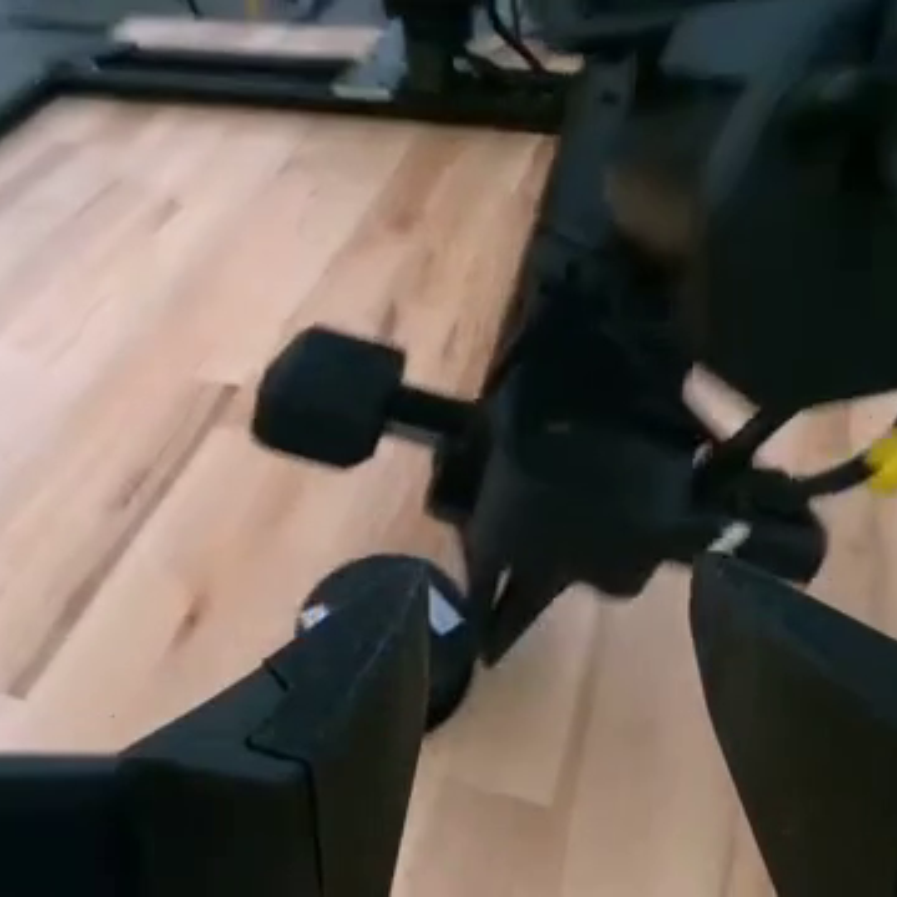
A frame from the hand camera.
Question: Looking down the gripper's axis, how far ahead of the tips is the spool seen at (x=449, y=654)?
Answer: 6.3 inches

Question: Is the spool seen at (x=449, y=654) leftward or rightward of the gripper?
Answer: left

